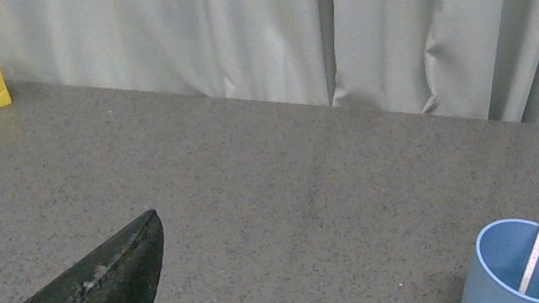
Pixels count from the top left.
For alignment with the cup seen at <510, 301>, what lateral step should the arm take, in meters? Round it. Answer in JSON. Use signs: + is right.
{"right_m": 0.12}
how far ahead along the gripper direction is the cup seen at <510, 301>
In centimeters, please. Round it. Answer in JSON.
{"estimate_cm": 14}
